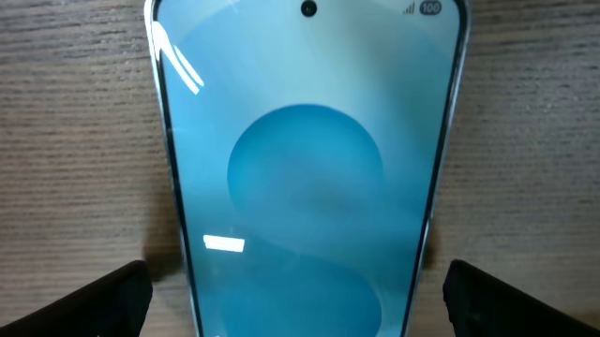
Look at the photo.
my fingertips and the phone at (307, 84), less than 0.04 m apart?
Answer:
Nope.
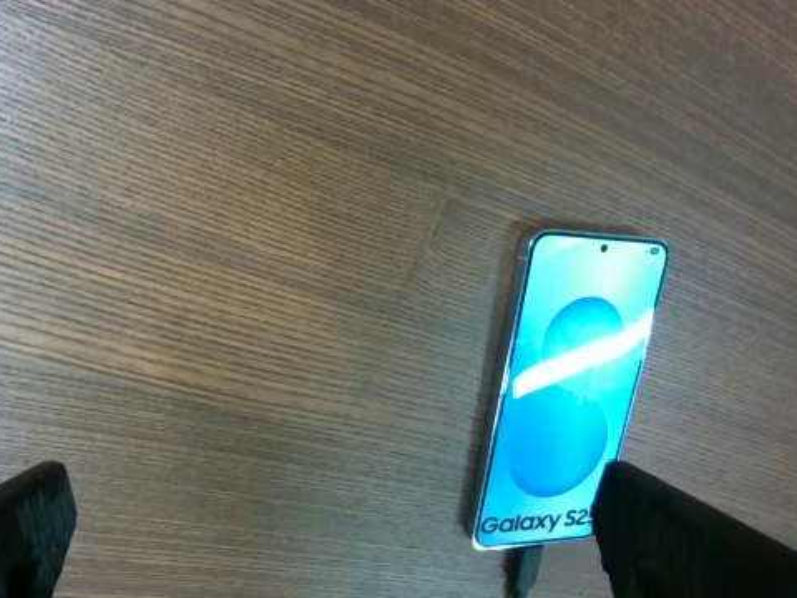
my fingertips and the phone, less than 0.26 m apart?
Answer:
Yep.
